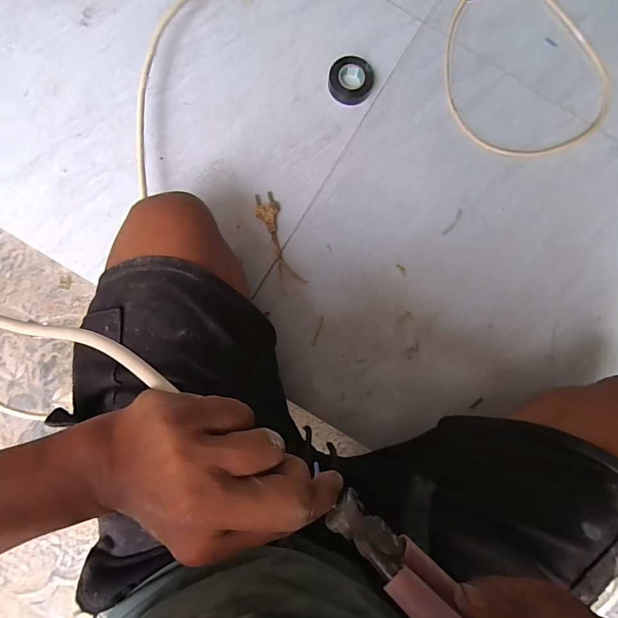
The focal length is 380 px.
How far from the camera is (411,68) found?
58.6 centimetres

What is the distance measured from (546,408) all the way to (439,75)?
1.640 feet

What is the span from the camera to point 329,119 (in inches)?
22.62

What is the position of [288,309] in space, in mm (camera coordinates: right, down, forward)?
(-28, 0, 541)

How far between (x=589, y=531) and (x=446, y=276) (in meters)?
0.330

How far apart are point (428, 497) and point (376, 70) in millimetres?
586

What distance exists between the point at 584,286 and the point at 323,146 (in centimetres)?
43.9

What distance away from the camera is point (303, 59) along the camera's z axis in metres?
0.577

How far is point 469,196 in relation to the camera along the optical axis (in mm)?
574

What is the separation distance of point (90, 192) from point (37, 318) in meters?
0.275

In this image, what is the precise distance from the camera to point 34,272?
663mm

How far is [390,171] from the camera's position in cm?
57.1

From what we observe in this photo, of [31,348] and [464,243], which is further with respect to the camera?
[31,348]

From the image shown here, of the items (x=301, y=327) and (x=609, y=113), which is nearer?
(x=301, y=327)

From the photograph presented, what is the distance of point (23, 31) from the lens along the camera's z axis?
547 mm

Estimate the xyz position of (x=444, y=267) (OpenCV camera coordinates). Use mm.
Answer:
(197, -60, 557)

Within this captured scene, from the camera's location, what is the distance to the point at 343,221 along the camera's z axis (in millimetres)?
557

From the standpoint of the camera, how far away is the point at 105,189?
539 millimetres

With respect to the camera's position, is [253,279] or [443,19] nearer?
[253,279]

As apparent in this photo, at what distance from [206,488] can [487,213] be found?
552 millimetres

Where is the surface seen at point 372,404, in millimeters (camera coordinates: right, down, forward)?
(89, 133, 534)
